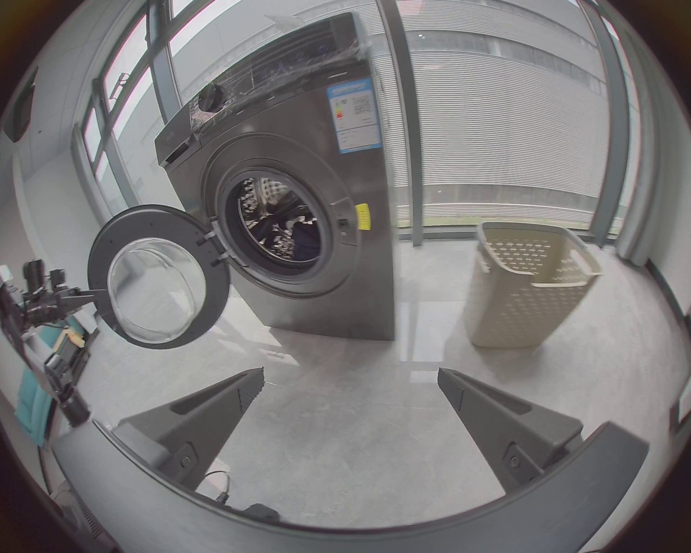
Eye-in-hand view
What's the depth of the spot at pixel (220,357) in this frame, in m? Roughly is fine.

0.73 m, roughly.

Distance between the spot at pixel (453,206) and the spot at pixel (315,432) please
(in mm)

Around 1267 mm, point to point.

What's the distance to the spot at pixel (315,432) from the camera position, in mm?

I'd estimate 454 mm.

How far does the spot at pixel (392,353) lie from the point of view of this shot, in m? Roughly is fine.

Roughly 0.62 m from the viewpoint.

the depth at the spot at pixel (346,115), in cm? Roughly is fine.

I'd estimate 24 cm.

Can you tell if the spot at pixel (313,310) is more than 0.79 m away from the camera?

nope

